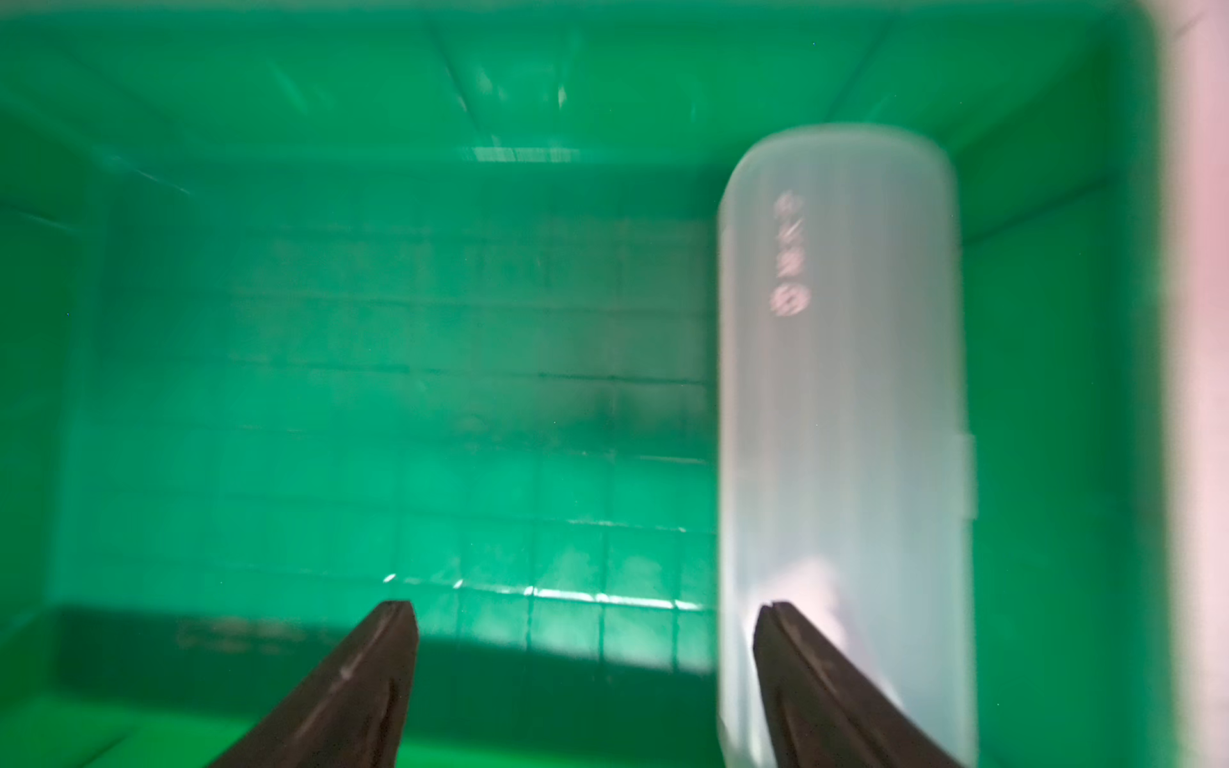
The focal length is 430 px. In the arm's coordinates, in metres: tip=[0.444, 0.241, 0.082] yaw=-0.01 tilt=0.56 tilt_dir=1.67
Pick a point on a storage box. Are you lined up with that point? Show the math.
Storage box: at (333, 132)
Going straight down, the gripper lands at: (615, 544)
Error right in the image ≈ -0.107 m
Error up in the image ≈ 0.147 m
Image right, in the arm's axes = (cos(yaw), sin(yaw)) = (cos(-0.01), sin(-0.01)) = (1.000, -0.010)
Image up, in the arm's axes = (-sin(yaw), cos(yaw)) = (0.010, 1.000)
Move = error right × image right + error up × image up = -0.107 × (1.000, -0.010) + 0.147 × (0.010, 1.000) = (-0.106, 0.148) m
Goal = tip + move = (0.444, 0.241) + (-0.106, 0.148) = (0.338, 0.389) m
Distance to move = √((-0.106)² + 0.148²) = 0.182 m
Lined up (within 0.02 m)? 0.182 ≥ 0.02, so no
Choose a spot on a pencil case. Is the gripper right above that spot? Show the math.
Pencil case: at (841, 399)
Going straight down, the gripper lands at: (615, 544)
Error right in the image ≈ 0.078 m
Error up in the image ≈ 0.051 m
Image right, in the arm's axes = (cos(yaw), sin(yaw)) = (cos(-0.01), sin(-0.01)) = (1.000, -0.010)
Image up, in the arm's axes = (-sin(yaw), cos(yaw)) = (0.010, 1.000)
Move = error right × image right + error up × image up = 0.078 × (1.000, -0.010) + 0.051 × (0.010, 1.000) = (0.079, 0.050) m
Goal = tip + move = (0.444, 0.241) + (0.079, 0.050) = (0.523, 0.291) m
Distance to move = √(0.079² + 0.050²) = 0.093 m
Lined up (within 0.02 m)? 0.093 ≥ 0.02, so no
